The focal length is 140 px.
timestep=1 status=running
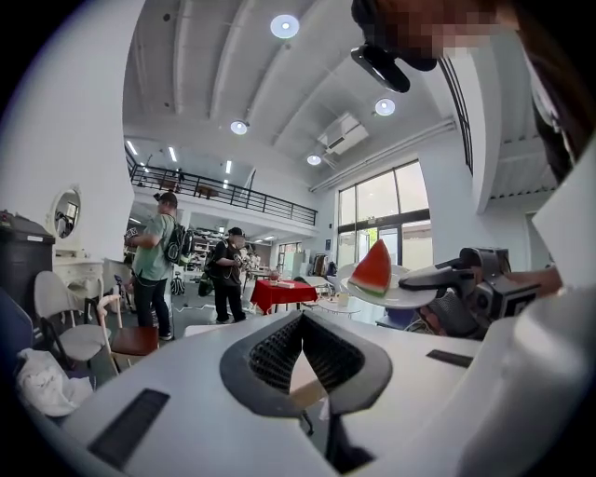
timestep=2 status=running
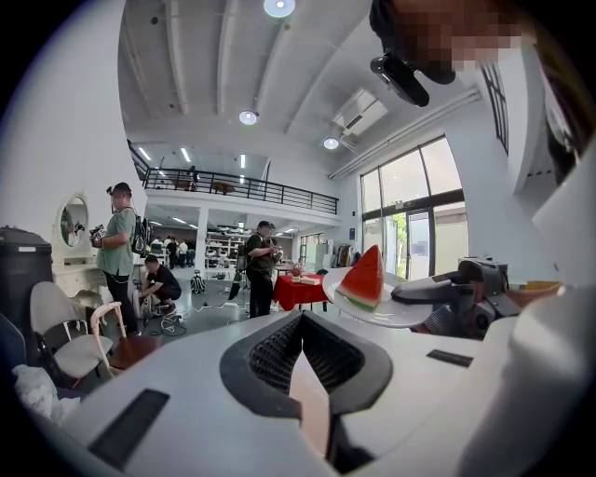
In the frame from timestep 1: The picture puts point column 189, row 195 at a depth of 3.96 m.
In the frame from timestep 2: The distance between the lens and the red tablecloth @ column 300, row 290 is 1.52 m.
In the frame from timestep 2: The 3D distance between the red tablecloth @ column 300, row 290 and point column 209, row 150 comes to 6.82 m.
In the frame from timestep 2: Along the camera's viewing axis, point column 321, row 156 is 6.11 m out.
